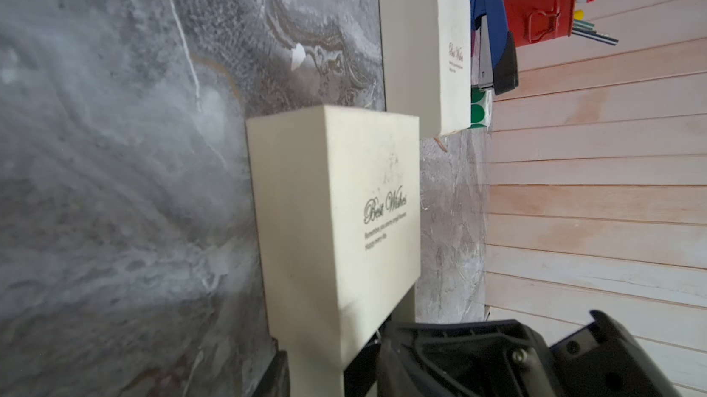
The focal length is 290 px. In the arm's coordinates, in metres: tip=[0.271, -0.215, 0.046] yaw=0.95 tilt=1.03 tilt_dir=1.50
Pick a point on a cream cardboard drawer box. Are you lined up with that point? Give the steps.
Cream cardboard drawer box: pixel (424, 5)
Going straight down, the gripper lands at: (334, 359)
Offset right in the image ~ 0.083 m
Offset up in the image ~ 0.152 m
Image right, in the arm's axes = (cos(yaw), sin(yaw)) = (cos(0.95), sin(0.95)) = (0.582, 0.813)
Image up, in the arm's axes = (-sin(yaw), cos(yaw)) = (-0.813, 0.582)
Move = offset right * image right + offset up * image up = 0.083 * (0.582, 0.813) + 0.152 * (-0.813, 0.582) = (-0.075, 0.156) m
Goal = tip + move = (0.271, -0.215) + (-0.075, 0.156) = (0.196, -0.059) m
Length of the move = sqrt((-0.075)**2 + 0.156**2) = 0.173 m
Lined up (within 0.02 m)? 0.173 >= 0.02, so no
